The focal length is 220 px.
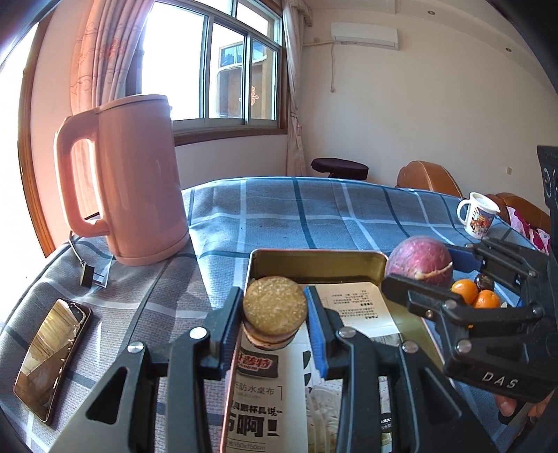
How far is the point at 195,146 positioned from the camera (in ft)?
3.784

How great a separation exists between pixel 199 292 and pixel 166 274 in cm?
5.3

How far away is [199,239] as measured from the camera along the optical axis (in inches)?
12.78

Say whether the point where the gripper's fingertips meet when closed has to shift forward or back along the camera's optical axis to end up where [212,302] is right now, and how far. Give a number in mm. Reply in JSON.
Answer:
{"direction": "forward", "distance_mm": 80}

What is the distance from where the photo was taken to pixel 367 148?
84.73 inches

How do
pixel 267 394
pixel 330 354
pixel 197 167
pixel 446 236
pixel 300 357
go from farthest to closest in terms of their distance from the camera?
1. pixel 197 167
2. pixel 446 236
3. pixel 300 357
4. pixel 267 394
5. pixel 330 354

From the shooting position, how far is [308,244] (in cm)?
31.8

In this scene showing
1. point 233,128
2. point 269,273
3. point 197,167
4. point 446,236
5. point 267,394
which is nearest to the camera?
point 267,394

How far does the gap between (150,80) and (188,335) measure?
1299mm

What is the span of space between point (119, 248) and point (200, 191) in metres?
0.198

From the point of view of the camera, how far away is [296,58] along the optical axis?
1.664 meters

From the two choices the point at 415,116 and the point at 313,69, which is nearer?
the point at 415,116

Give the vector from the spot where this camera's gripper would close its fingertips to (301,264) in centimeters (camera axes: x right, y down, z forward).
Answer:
(3.2, -0.6, 10.2)

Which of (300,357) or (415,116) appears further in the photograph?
(415,116)

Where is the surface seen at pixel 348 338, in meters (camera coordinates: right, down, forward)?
(0.030, 0.039, 0.073)

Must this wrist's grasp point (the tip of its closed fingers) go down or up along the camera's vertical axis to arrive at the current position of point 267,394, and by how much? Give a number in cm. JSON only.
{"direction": "down", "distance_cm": 8.1}

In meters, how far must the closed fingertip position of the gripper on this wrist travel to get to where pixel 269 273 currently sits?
0.107

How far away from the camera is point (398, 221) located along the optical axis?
1.280ft

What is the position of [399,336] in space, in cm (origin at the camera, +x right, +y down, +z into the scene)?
(12.5, 9.7, 16.6)

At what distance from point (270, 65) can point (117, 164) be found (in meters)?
2.338

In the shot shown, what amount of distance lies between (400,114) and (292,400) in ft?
8.706

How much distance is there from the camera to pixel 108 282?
218mm

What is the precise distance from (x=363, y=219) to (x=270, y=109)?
2.119 m

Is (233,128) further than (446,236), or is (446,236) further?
(233,128)

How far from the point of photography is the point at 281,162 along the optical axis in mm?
2288

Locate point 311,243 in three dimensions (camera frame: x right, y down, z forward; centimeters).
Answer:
(5.8, 0.7, 32.0)

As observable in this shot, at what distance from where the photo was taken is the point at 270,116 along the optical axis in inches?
80.20
